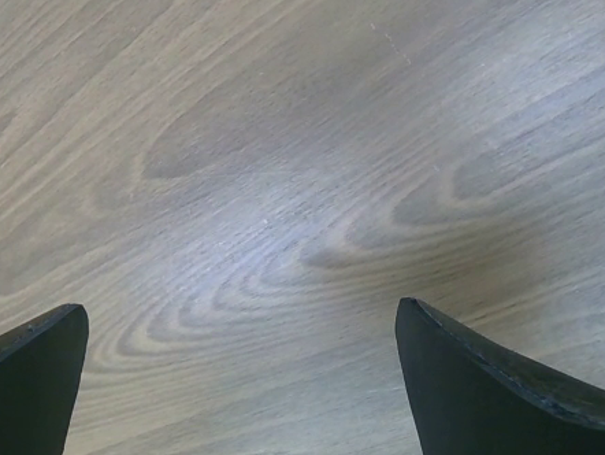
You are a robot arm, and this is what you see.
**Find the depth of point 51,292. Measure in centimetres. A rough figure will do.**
Roughly 27 cm.

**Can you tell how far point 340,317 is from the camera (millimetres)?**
Somewhere near 217 mm.

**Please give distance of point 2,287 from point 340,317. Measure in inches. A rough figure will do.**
approx 8 in

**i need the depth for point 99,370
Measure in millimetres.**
261 mm.

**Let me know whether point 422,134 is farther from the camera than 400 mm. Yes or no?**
no

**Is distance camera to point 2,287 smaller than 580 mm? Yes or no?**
yes

